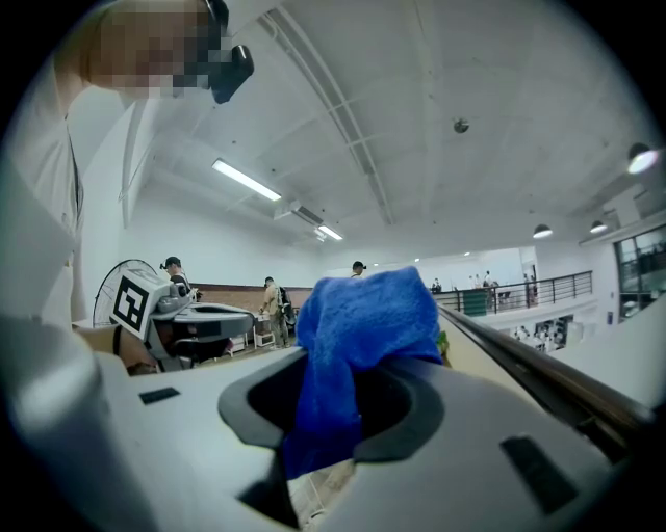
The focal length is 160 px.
> Can you measure point column 470, row 356 to point column 300, row 152, in metres?
Approximately 3.19 m
> What's nearer the camera in this picture, point column 470, row 356 or point column 210, row 200?
Point column 470, row 356
> What's the camera depth reading for point column 328, row 194, in metres?
Approximately 3.53 m
> For point column 232, row 145 and point column 416, row 203, which is farther from the camera?
Point column 416, row 203
